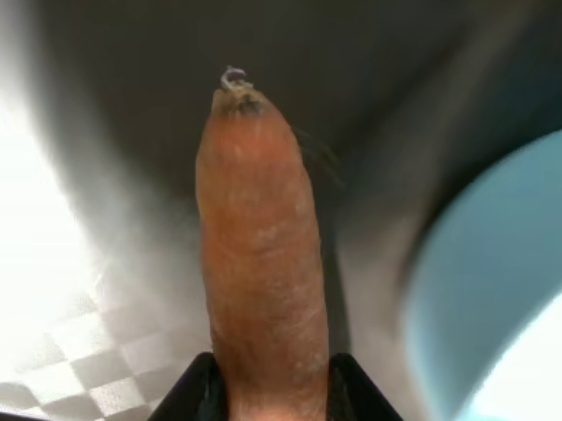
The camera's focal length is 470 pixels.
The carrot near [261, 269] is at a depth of 8 cm.
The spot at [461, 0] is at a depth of 10 cm.
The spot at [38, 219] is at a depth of 10 cm.
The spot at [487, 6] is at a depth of 10 cm.
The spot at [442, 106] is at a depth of 11 cm.
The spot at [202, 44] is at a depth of 9 cm.
